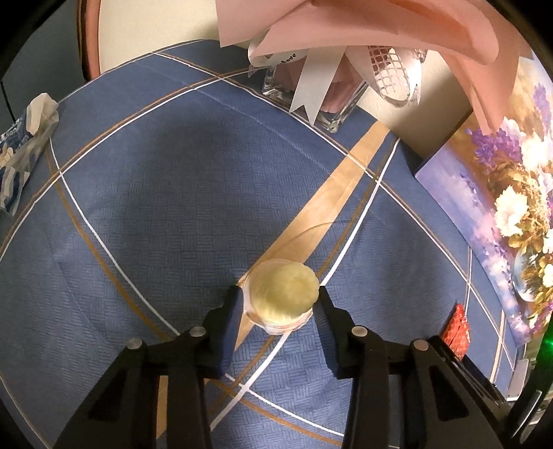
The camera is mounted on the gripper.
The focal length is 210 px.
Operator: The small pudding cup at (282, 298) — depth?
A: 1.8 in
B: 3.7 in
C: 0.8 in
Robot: B
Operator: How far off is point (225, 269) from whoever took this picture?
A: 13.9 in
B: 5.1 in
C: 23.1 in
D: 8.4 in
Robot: B
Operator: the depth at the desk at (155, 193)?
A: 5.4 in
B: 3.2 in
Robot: A
